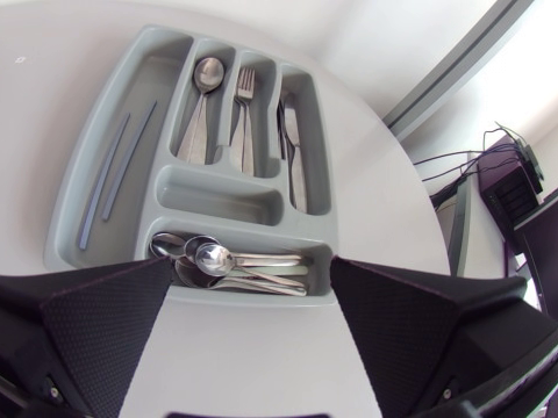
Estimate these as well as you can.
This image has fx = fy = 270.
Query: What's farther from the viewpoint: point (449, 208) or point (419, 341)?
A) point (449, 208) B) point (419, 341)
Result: A
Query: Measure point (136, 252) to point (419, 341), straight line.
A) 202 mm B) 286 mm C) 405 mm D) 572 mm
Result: A
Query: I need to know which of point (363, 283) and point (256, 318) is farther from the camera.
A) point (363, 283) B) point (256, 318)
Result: B
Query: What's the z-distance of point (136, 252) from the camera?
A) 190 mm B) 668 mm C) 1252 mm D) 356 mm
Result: A
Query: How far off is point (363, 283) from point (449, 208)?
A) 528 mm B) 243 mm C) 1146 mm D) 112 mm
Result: C
